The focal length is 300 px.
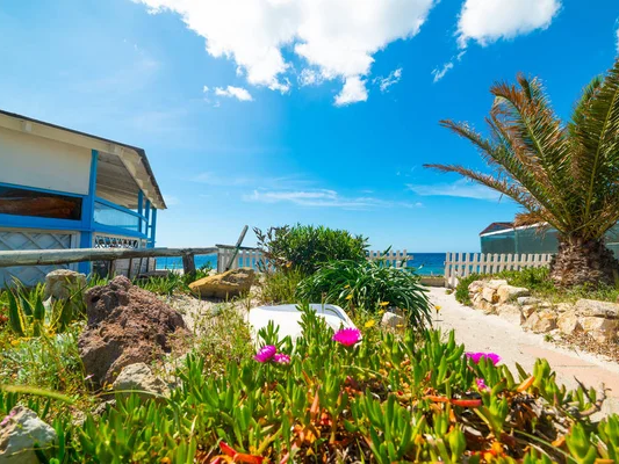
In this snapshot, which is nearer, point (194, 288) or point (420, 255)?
point (194, 288)

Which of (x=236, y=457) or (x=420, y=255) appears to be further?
(x=420, y=255)

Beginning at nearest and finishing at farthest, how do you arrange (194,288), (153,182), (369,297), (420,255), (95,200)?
(369,297) → (194,288) → (95,200) → (153,182) → (420,255)

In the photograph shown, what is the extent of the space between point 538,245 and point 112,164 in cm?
1544

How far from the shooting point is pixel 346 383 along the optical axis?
1095mm

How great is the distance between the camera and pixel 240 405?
37.4 inches

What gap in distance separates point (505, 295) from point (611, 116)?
3535 millimetres

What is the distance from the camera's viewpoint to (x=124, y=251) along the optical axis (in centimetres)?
531

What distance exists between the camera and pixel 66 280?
12.3 ft

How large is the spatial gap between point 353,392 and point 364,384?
103 millimetres

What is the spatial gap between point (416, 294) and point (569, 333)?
220 centimetres

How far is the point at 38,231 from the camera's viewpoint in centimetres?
717

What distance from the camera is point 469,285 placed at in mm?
7679

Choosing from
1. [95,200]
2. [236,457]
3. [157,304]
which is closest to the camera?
[236,457]

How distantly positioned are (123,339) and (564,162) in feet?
24.5

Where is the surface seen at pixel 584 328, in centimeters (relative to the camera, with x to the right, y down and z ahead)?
(371, 131, 382)

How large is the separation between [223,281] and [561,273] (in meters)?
6.71

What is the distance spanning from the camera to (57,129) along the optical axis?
6982mm

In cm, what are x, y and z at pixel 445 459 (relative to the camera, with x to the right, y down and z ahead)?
(30, 49, 63)

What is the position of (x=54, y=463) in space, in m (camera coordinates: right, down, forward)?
(-0.66, 0.61, 0.81)

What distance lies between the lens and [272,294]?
5116mm

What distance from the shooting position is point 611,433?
0.64 m

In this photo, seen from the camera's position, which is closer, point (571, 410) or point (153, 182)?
point (571, 410)
